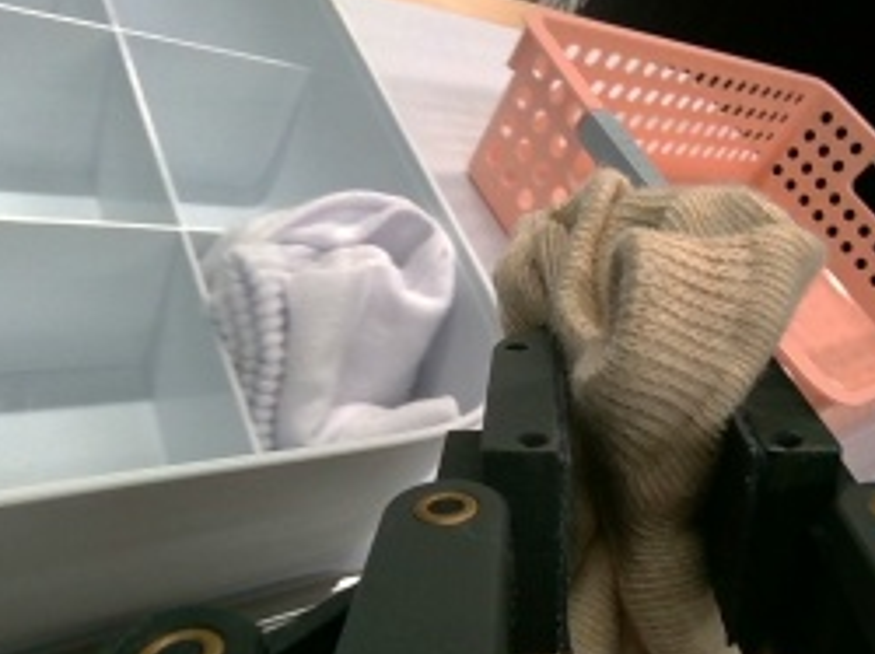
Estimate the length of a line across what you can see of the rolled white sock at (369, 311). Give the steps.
Actual size: about 5.7 cm
Edge pixels: (221, 337), (452, 298)
Size in the image = sqrt((452 - 221)^2 + (337 - 298)^2) = 234 px
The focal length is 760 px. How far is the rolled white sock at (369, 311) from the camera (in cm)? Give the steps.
Depth = focal length * actual size / size in the image = 760 * 5.7 / 234 = 18.5 cm
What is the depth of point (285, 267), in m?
0.172
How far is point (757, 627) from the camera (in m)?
0.083
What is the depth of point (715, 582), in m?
0.090
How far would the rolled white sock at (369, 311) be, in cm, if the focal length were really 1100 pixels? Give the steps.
Depth = focal length * actual size / size in the image = 1100 * 5.7 / 234 = 26.8 cm
